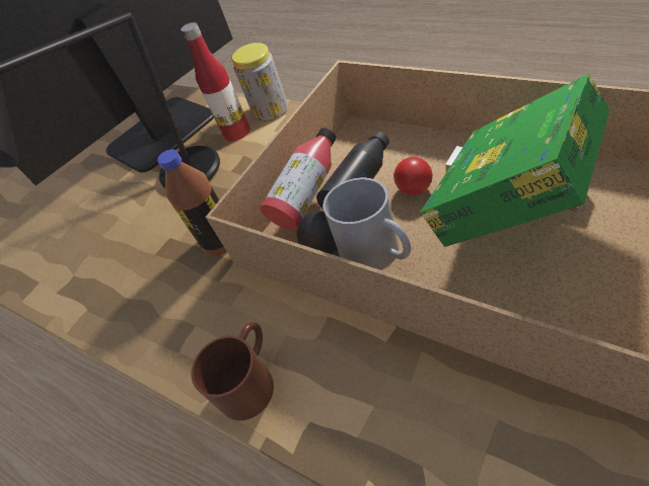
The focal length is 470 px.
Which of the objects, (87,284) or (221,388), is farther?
(87,284)

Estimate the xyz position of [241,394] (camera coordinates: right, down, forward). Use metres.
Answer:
(-0.096, 0.176, 0.543)

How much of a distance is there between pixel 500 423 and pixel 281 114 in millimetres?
723

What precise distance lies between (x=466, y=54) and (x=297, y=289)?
6.798ft

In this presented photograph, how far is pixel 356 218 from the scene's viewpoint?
2.168ft

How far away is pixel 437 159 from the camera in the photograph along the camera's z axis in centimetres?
80.1

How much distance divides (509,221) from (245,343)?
336 mm

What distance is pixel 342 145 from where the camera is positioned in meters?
0.882

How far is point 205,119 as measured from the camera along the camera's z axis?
1031 millimetres

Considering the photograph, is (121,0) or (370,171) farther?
(121,0)

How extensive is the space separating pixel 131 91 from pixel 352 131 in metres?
0.449

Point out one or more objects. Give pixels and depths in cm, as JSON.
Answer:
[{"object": "bottle", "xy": [191, 199], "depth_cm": 68.1}, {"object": "mug", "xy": [366, 233], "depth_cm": 57.2}]

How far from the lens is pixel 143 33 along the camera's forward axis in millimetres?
933

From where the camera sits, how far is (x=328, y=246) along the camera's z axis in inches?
26.72

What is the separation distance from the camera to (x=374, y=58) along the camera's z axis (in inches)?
98.74

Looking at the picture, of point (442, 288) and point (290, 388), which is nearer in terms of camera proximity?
point (290, 388)

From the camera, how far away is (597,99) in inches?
22.59

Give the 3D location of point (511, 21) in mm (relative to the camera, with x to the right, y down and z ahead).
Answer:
(974, -1154, 2433)
